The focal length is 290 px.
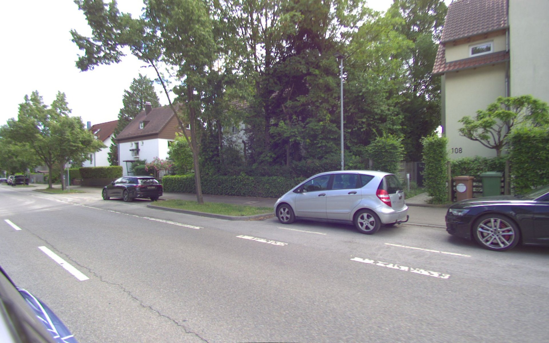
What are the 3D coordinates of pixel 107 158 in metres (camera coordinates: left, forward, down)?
(26.30, 46.10, -1.84)

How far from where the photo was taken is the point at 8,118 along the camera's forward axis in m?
27.5

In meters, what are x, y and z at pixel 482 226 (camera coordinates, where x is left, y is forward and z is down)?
(-4.15, 5.58, 1.07)

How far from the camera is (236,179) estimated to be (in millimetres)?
16444

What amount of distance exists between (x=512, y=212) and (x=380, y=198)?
2.44m

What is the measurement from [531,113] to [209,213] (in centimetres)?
1117

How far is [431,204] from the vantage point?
9919 millimetres

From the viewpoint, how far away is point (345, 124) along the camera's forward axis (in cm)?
1473

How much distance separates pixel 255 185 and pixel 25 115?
30.3 metres

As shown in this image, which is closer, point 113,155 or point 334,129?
point 334,129

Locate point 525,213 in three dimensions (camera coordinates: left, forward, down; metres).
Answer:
(-4.57, 5.11, 0.75)

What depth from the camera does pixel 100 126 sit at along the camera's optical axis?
5727 cm

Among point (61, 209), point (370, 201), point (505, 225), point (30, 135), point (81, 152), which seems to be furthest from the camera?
point (81, 152)

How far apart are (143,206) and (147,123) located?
28583mm

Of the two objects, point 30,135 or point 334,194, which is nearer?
point 334,194

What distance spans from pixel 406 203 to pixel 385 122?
10.1 m

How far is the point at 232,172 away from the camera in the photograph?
56.1ft

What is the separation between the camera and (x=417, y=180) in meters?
10.4

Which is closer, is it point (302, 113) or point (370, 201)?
point (370, 201)

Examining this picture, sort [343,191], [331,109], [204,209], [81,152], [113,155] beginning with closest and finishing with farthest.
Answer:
[343,191]
[204,209]
[331,109]
[81,152]
[113,155]

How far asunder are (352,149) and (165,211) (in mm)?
9355

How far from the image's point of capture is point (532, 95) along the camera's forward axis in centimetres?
928

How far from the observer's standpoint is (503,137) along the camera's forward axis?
10302mm
